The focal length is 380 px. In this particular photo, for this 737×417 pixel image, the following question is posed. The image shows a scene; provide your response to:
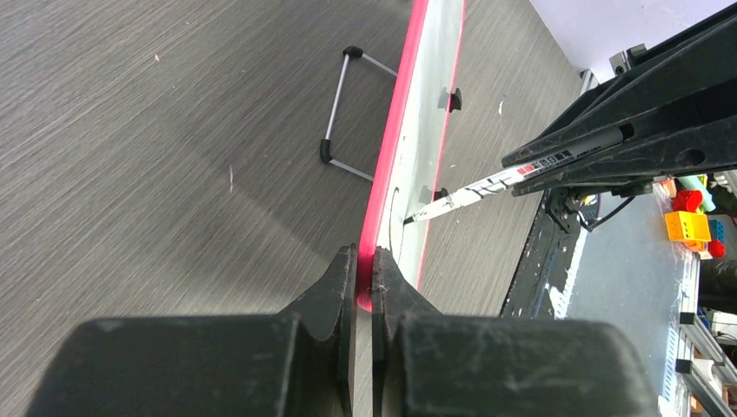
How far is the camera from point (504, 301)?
1.722 ft

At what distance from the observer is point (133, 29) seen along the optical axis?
1.055ft

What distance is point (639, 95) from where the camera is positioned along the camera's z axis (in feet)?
0.560

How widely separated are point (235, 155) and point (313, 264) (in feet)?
0.424

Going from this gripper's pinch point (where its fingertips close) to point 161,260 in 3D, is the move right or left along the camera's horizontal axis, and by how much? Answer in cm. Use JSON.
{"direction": "left", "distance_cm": 16.6}

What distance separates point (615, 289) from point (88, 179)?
2.671ft

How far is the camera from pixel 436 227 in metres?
0.477

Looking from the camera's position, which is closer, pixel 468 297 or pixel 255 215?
pixel 255 215

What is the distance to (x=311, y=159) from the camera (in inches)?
15.59

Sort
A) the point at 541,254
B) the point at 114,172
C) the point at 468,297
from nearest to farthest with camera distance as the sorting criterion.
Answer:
the point at 114,172, the point at 468,297, the point at 541,254

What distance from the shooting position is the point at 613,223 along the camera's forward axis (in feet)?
2.414

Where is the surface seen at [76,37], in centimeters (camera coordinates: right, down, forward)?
(-23.4, -13.9, 29.8)

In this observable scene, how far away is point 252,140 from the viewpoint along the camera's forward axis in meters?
0.364

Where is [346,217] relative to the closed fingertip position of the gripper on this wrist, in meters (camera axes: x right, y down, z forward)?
(-0.021, -0.011, 0.258)

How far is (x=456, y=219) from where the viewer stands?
500 mm

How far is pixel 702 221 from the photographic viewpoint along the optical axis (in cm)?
87.3

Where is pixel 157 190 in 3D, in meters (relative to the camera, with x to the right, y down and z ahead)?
(-0.175, -0.017, 0.311)

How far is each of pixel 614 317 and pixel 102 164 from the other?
0.797m

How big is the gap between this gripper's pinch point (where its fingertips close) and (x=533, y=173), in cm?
11.2

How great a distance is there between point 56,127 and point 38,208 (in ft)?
0.206

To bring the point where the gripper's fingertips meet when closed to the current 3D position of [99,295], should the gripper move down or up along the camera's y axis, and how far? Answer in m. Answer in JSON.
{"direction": "down", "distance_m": 0.045}

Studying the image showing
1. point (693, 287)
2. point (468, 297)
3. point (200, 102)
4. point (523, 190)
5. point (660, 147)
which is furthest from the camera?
point (693, 287)

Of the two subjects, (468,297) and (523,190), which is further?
(468,297)

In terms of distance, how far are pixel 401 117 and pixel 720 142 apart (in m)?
0.136

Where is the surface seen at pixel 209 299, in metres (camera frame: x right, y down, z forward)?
(-0.135, 0.075, 0.318)

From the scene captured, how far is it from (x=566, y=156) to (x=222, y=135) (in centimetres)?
28.7

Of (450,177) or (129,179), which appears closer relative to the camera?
(129,179)
